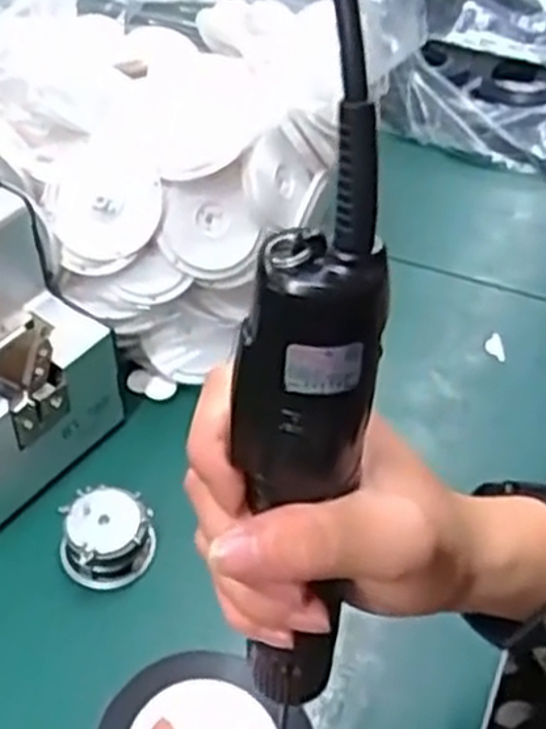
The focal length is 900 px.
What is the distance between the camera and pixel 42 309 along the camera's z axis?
0.519m

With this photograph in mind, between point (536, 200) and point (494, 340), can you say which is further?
point (536, 200)

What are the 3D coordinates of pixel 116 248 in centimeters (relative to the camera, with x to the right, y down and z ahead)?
(-9.0, -6.7, 51.3)

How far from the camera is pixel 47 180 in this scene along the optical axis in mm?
502

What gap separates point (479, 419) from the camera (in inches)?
22.54

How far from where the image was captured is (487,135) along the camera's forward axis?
0.762 meters

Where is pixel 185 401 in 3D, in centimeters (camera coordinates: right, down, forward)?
(-5.6, 2.3, 57.7)

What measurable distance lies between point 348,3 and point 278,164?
31.8 centimetres

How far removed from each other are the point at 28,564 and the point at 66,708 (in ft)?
0.258

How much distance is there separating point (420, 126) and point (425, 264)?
163mm

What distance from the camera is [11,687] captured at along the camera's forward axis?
1.463 ft

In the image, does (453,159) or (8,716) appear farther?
(453,159)

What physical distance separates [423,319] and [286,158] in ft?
0.528

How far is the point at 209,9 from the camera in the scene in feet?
2.002

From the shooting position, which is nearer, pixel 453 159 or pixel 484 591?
pixel 484 591

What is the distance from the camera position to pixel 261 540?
0.283 meters

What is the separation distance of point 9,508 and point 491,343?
0.323 meters

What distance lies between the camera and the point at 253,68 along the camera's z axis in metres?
0.624

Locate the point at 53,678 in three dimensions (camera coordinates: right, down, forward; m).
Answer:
(-0.108, 0.153, 0.452)

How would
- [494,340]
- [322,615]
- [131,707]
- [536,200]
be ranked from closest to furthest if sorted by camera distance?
[322,615], [131,707], [494,340], [536,200]

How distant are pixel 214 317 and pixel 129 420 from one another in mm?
83

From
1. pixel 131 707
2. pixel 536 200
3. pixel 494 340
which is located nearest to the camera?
pixel 131 707

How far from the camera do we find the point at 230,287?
548 millimetres
